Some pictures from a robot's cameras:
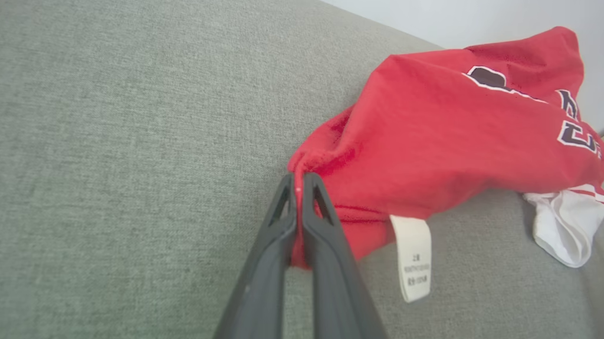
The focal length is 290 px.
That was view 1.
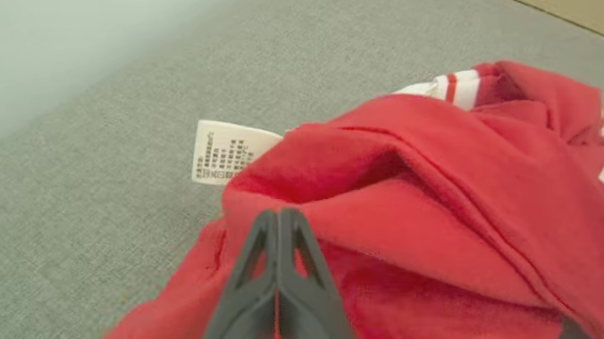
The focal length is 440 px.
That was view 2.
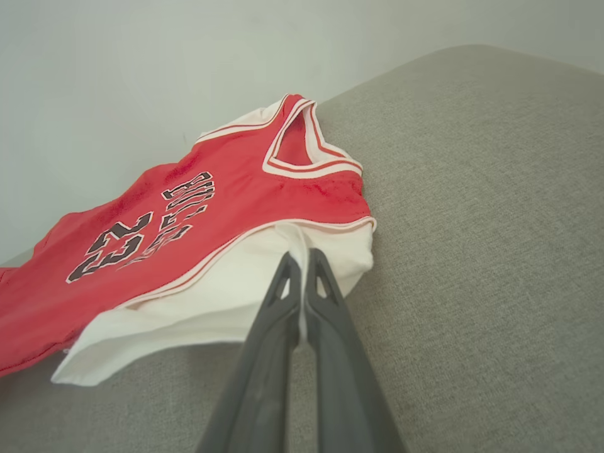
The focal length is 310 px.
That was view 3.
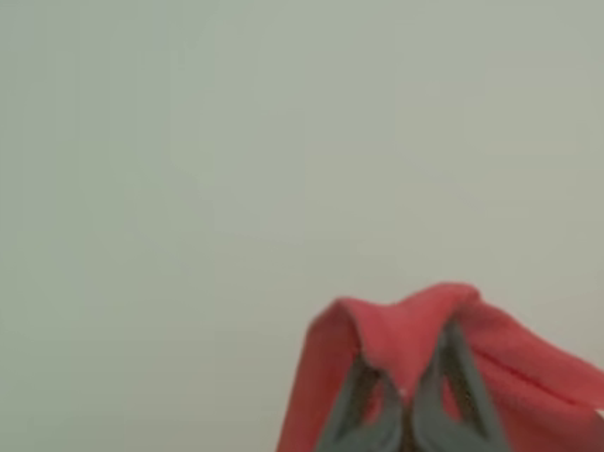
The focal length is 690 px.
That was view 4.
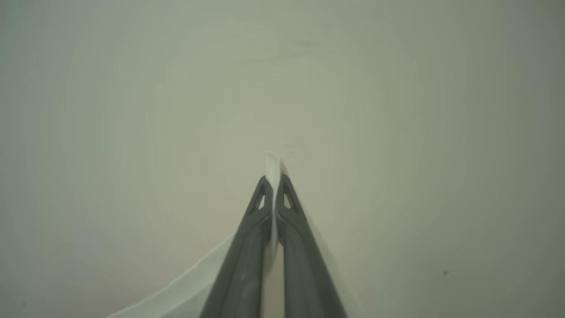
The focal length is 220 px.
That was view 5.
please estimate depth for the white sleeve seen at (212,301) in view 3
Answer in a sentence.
That's 6.3 in.
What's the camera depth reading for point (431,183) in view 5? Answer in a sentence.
Its depth is about 10.9 in.
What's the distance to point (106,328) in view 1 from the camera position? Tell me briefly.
Roughly 4.0 in from the viewpoint.
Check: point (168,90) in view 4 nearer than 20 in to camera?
yes
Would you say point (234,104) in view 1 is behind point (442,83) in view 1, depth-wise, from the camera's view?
no
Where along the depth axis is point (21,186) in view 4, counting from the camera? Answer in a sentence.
The depth is 8.9 in.
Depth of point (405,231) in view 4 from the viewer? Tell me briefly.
Somewhere near 11.4 in.
